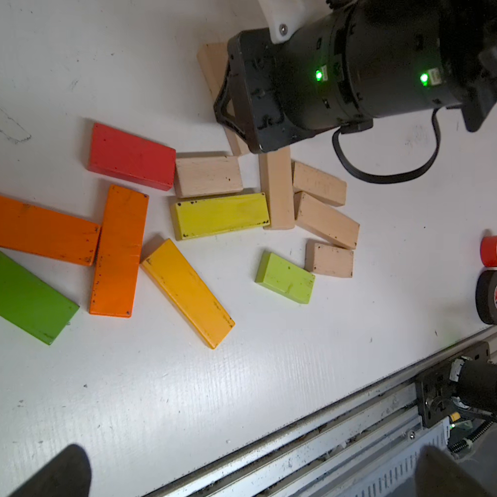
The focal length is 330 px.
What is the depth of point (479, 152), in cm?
55.6
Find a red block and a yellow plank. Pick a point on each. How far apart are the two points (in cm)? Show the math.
Red block: at (128, 158), depth ≈ 24.2 cm
Yellow plank: at (164, 266), depth ≈ 25.4 cm
Difference across the image ≈ 7.8 cm
Depth difference = 25.4 - 24.2 = 1.2 cm
Straight-line distance = √(difference across the image² + depth difference²) = √(7.8² + 1.2²) = 7.9 cm
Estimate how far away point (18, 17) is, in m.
0.220
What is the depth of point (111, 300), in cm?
23.4
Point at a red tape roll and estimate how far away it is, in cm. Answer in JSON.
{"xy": [495, 246], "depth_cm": 53.8}
